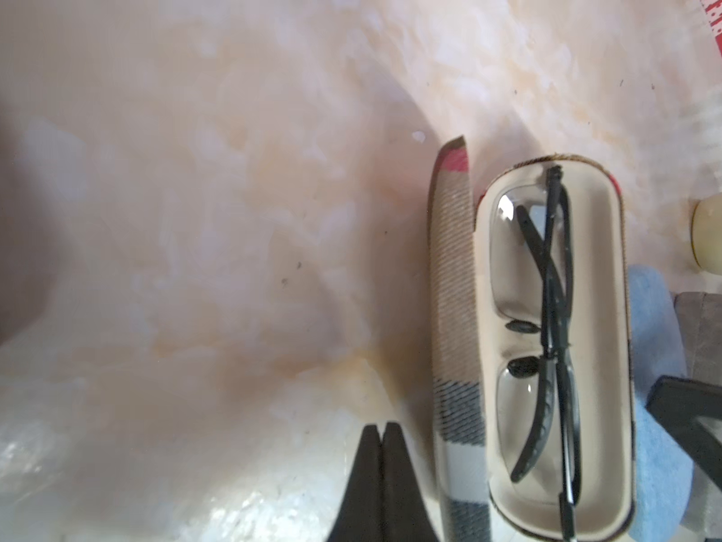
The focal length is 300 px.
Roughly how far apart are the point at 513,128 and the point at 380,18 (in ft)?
0.280

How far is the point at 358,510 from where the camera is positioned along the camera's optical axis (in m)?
0.064

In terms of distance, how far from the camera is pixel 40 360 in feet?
0.285

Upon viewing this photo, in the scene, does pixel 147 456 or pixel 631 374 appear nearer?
pixel 147 456

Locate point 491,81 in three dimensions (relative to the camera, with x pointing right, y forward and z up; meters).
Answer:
(0.067, 0.152, 0.092)

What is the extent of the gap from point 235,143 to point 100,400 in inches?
3.25

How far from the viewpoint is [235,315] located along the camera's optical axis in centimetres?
10.5

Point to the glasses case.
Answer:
(598,329)

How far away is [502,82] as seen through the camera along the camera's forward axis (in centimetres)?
15.5

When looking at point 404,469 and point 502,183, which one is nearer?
point 404,469

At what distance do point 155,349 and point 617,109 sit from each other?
0.294 meters

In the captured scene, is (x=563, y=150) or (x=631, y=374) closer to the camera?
(x=631, y=374)

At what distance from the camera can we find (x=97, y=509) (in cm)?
9.2

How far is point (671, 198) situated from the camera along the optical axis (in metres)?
0.234

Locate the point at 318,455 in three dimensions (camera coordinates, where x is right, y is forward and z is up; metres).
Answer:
(-0.016, 0.118, -0.065)

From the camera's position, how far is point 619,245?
0.385 feet

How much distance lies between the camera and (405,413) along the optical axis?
0.436 ft

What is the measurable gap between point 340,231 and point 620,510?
15.8 cm
